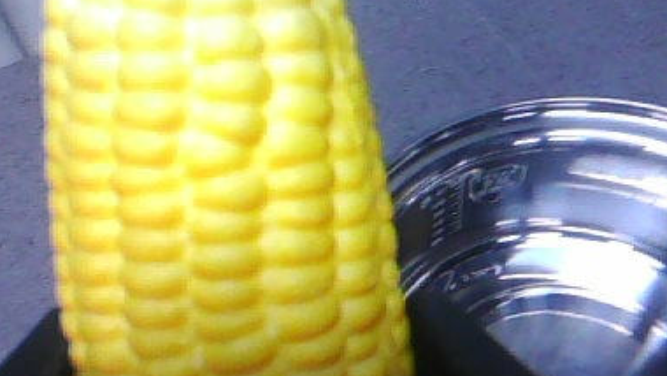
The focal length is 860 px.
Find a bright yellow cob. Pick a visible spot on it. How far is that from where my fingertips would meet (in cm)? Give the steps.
Where the fingertips would meet: at (246, 355), depth ≈ 12.0 cm
Bright yellow cob: at (225, 239), depth ≈ 8.8 cm
Forward = object depth - fingertip depth = 8.8 - 12.0 = -3.2 cm
Right of the fingertips ≈ -0.2 cm
Down from the fingertips ≈ -2.0 cm
Total distance = √(forward² + right² + down²) = √((-3.2)² + (-0.2)² + (-2.0)²) = 3.8 cm
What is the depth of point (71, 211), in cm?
9.5
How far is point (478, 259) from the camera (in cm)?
42.3
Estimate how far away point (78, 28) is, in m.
0.089
